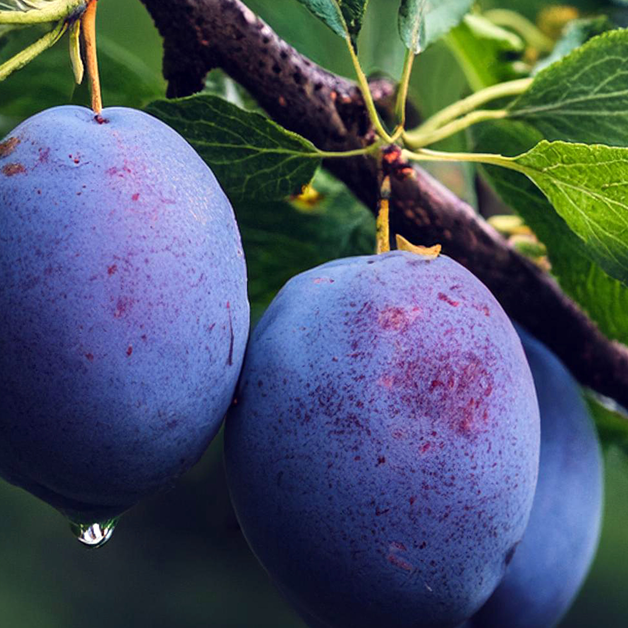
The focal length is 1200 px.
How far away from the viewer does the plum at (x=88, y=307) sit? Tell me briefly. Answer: I'd estimate 14.0 cm.
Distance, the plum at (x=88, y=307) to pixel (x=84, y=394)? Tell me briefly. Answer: Around 1.0 cm, point to point.
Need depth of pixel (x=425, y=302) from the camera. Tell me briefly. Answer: 15.5 cm, roughly.
